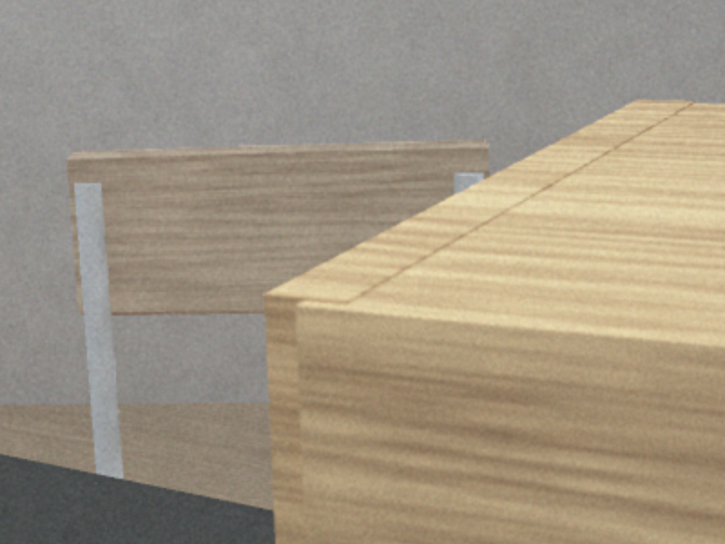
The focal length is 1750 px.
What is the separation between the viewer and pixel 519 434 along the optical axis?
0.294 m

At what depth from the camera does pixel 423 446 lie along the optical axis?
0.302 m

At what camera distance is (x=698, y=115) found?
0.485 metres

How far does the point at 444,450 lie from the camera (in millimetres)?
300

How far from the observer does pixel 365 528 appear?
0.311m

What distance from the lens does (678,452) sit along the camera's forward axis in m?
0.283
